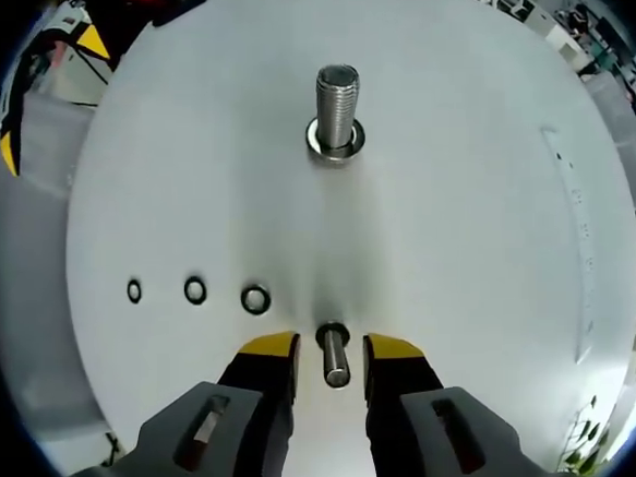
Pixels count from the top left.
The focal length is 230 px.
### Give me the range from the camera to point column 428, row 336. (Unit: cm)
12.6cm

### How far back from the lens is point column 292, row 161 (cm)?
14.4cm

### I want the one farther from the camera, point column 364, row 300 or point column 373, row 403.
point column 364, row 300

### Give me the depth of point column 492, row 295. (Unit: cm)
12.7cm

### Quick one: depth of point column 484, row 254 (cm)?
13.2cm

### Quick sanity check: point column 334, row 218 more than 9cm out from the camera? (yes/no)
yes

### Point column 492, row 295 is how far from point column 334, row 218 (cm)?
12.6cm

